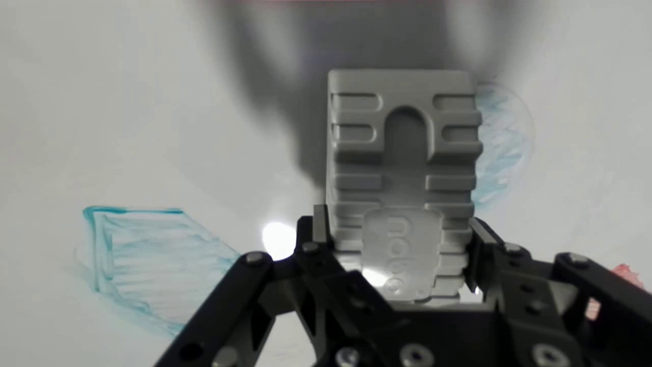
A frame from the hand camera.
Camera-to-grey board eraser located at (405,179) range? 134 millimetres
Give me the range from the camera to the blue hexagon located at (153,260). 199 millimetres
Tell me whether pixel (241,225) is closer to the camera than pixel (262,280). Write 1 for yes and 0 for no. 0
Depth of pixel (350,294) from the viewer? 92 millimetres
